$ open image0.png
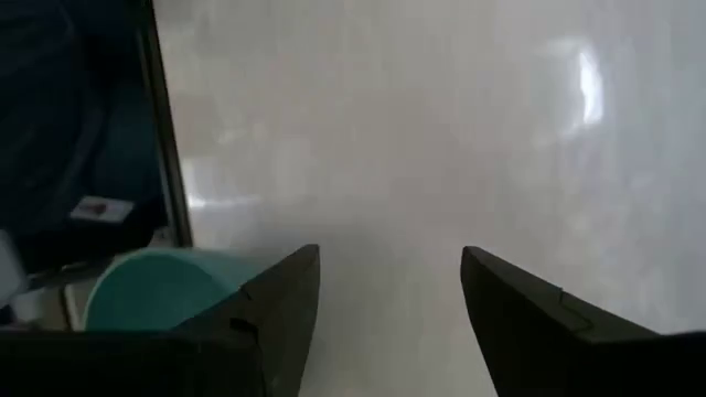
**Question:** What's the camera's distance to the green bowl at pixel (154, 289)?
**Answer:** I'd estimate 0.259 meters.

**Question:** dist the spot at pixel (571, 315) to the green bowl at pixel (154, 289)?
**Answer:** They're about 0.275 meters apart.

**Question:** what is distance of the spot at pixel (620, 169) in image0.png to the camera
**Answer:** Around 0.199 meters.

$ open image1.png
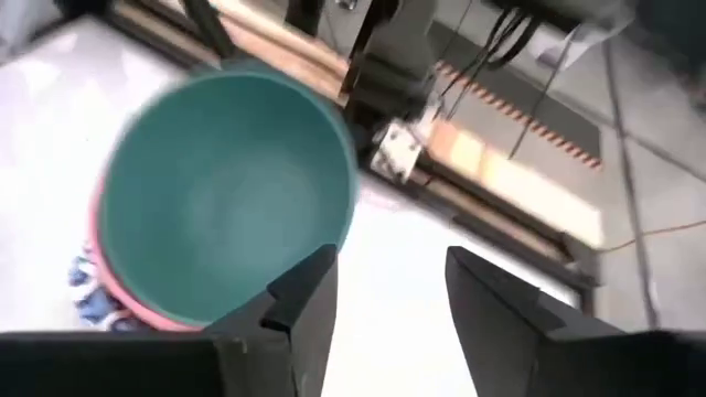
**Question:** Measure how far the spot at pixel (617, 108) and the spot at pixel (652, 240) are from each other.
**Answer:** Best guess: 1.121 meters.

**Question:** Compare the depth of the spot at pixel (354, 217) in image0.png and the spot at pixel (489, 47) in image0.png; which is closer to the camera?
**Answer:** The spot at pixel (489, 47) in image0.png is closer to the camera.

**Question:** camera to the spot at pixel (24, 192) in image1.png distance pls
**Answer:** Maybe 0.307 meters.

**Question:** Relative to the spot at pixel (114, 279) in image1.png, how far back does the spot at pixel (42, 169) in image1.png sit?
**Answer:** The spot at pixel (42, 169) in image1.png sits 0.121 meters further back.

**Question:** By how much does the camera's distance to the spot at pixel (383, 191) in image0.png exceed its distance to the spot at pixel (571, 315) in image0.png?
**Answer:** Roughly 0.185 meters farther from the camera.

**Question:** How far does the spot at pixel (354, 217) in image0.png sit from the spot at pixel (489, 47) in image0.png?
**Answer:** Best guess: 0.141 meters.

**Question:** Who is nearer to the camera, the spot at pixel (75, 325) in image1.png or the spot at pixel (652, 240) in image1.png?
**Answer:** The spot at pixel (75, 325) in image1.png, by the look of it.

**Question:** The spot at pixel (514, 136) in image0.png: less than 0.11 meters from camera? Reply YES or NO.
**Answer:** NO

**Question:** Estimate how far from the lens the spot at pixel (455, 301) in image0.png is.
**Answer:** I'd estimate 0.234 meters.

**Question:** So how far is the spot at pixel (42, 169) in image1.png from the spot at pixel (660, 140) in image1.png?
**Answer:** Around 3.355 meters.

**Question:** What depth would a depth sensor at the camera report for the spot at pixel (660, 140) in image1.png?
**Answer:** 2.546 meters from the camera.

